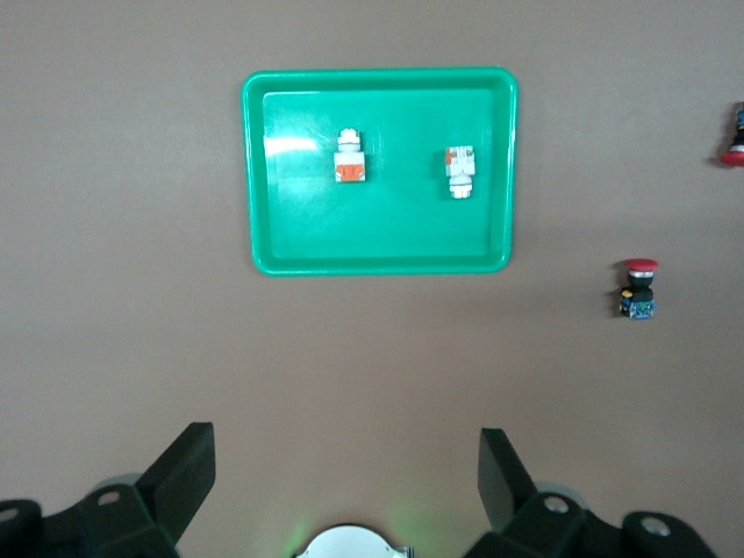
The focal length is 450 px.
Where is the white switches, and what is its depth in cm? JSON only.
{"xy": [350, 156], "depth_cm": 55.0}
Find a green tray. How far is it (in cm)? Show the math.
Location: (378, 265)
Edges: (246, 174), (515, 170)
Apparent size = √((515 - 246)² + (174 - 170)²) = 269 px
Physical size ≈ 33.9 cm
Distance = focal length × physical size / apparent size = 450 × 33.9 / 269 = 56.7 cm
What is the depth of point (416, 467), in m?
0.682
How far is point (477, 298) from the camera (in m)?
0.625
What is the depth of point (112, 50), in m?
0.550
